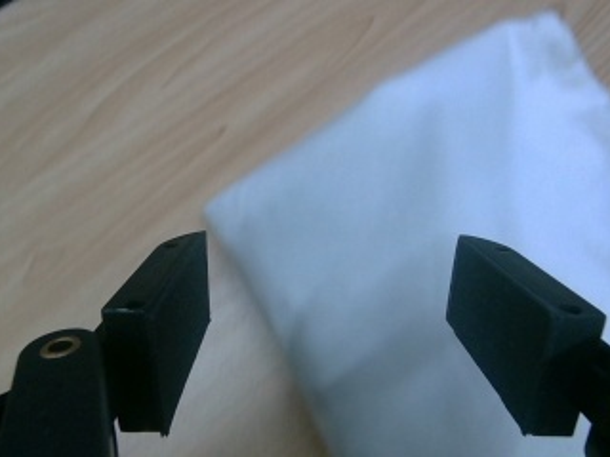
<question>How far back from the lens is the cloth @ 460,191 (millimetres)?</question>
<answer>167 millimetres</answer>
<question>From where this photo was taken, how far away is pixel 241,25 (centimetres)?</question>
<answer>22.8 centimetres</answer>
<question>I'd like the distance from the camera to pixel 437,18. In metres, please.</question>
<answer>0.213 metres</answer>
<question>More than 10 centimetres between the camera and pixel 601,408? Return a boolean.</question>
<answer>False</answer>
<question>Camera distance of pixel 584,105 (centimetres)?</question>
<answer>17.7 centimetres</answer>
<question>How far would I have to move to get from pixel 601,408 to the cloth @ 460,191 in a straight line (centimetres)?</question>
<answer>11.4 centimetres</answer>
